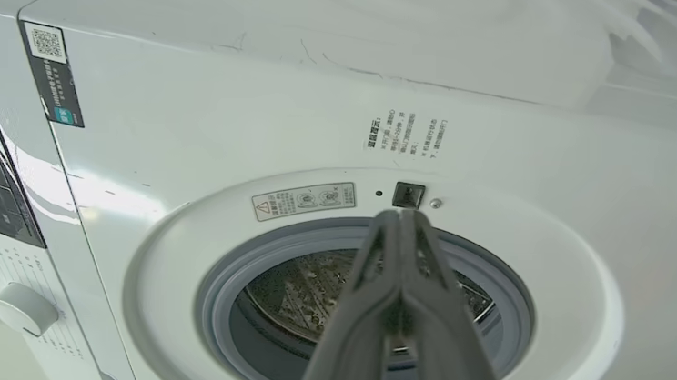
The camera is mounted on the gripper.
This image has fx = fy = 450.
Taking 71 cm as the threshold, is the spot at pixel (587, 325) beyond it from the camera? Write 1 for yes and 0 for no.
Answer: 0
